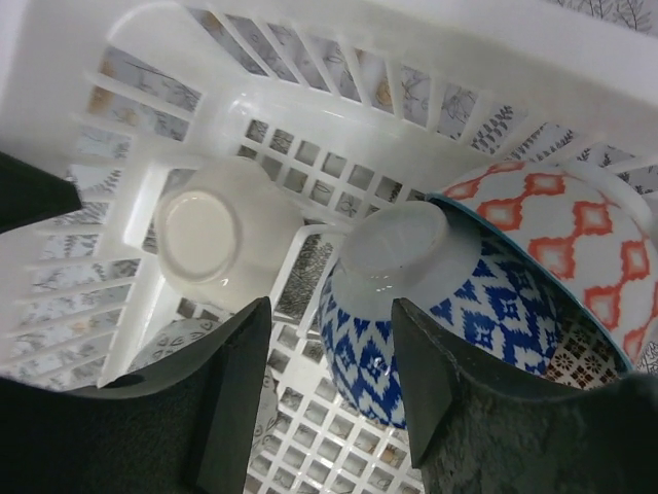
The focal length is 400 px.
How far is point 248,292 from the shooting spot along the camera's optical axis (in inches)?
9.32

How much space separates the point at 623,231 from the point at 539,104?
55mm

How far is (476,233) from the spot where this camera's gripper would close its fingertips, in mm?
66

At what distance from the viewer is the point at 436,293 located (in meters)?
0.154

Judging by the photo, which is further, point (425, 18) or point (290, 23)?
point (290, 23)

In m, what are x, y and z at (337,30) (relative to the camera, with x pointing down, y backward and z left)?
(-0.086, -0.155, -0.002)

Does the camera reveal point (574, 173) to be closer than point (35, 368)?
Yes

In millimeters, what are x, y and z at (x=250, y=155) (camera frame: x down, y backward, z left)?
(-68, -287, 59)

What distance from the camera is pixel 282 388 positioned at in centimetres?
28.6

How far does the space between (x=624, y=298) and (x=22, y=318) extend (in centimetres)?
30.0

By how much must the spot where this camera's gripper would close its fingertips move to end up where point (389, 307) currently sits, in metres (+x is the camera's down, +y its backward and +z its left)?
(0.003, -0.011, -0.023)

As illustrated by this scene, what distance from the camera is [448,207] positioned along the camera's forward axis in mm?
173

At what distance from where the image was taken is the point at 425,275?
158 mm

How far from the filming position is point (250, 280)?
0.233 m

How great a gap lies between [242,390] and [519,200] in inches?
4.66

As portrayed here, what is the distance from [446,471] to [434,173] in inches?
7.85

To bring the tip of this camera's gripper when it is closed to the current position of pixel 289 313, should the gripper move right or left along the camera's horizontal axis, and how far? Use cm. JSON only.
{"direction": "left", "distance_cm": 2.5}

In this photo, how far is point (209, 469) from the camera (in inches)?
3.00

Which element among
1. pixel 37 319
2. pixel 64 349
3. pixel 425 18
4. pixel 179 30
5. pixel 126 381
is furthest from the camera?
pixel 64 349

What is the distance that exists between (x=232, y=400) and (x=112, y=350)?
0.250 m

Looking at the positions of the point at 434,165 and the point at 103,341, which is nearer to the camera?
the point at 434,165

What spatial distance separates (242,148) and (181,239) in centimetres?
9.3

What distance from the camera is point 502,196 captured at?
154 millimetres

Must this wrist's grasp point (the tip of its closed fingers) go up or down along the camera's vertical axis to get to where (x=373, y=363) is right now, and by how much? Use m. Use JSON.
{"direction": "down", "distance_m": 0.025}

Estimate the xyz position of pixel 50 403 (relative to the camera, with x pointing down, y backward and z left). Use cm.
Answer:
(1.5, -3.9, 2.8)

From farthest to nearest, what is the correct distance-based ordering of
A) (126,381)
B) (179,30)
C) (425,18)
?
(179,30) > (425,18) > (126,381)

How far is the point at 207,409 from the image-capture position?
0.244 ft
